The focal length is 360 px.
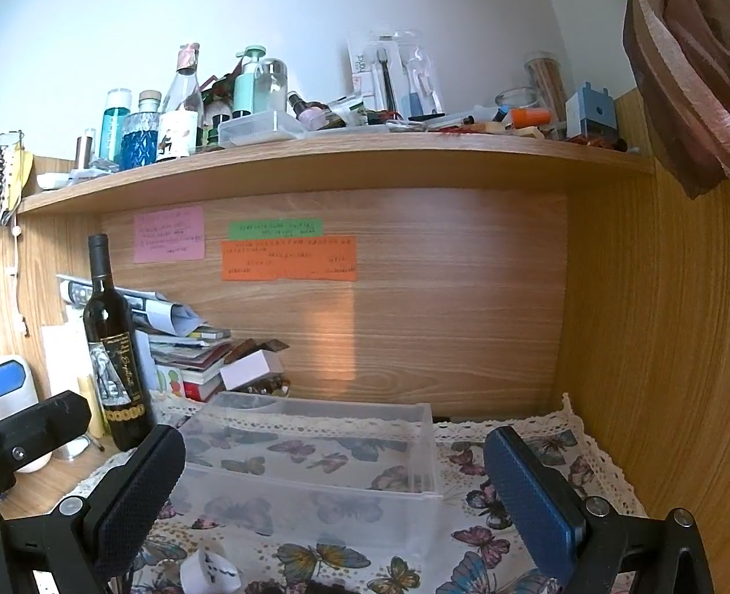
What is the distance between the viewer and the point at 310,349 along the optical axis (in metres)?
0.525

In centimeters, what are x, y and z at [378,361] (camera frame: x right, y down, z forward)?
(2.0, 9.4, 51.9)

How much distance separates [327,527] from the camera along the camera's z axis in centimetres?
25.1

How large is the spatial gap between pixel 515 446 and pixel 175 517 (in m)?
0.332

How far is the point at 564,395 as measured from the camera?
40.9 centimetres

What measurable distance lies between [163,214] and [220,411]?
329 millimetres

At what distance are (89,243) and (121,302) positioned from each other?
0.088m

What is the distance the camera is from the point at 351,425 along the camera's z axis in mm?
466

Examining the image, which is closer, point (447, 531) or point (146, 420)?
point (447, 531)

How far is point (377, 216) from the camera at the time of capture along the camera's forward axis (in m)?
0.488

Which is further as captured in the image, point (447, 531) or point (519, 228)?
point (519, 228)

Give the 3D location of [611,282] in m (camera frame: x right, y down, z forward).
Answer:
(0.286, -0.024, 0.344)

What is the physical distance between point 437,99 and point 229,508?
527 mm

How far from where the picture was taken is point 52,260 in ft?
1.308

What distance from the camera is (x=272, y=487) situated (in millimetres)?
245

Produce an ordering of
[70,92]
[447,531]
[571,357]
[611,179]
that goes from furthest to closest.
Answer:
[70,92] > [571,357] > [611,179] > [447,531]

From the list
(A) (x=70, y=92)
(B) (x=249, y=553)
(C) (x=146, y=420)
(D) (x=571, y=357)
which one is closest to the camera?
(B) (x=249, y=553)

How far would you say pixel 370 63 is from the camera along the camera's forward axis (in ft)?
1.357

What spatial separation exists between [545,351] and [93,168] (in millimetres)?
673

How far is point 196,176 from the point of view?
31.4cm

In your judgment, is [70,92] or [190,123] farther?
[70,92]

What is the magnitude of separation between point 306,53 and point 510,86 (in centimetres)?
32.1

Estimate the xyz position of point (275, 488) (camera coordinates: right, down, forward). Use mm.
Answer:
(-69, 150, 245)
